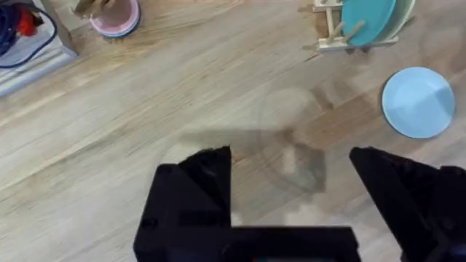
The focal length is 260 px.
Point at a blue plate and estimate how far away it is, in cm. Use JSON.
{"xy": [418, 97], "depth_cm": 42.1}
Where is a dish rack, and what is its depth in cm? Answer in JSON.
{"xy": [333, 43], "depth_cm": 42.3}
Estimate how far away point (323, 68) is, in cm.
43.1
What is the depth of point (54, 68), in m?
0.428
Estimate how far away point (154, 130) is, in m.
0.419
